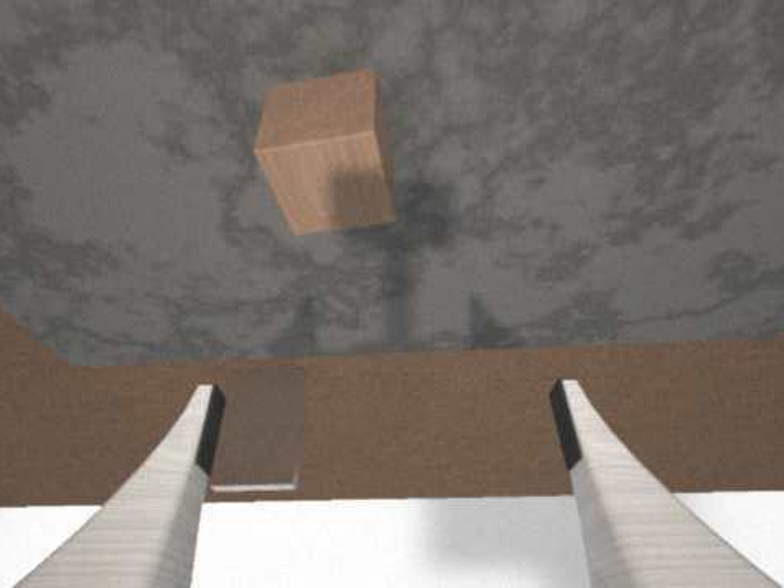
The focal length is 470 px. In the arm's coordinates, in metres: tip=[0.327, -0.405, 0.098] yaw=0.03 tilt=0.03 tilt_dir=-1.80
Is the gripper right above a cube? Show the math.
Cube: pixel (329, 152)
Spot straight below the gripper: (384, 78)
Offset right in the picture ≈ -0.023 m
Offset up in the picture ≈ -0.003 m
Picture right, in the arm's axes = (cos(yaw), sin(yaw)) = (cos(0.03), sin(0.03)) = (1.000, 0.030)
Picture up, in the arm's axes = (-sin(yaw), cos(yaw)) = (-0.030, 1.000)
Move = offset right · picture right + offset up · picture up = -0.023 · (1.000, 0.030) + (-0.003) · (-0.030, 1.000) = (-0.023, -0.004) m
Target = tip + move = (0.327, -0.405) + (-0.023, -0.004) = (0.304, -0.409) m
Distance to move = √((-0.023)² + (-0.004)²) = 0.023 m
Lined up (within 0.02 m)? 0.023 ≥ 0.02, so no
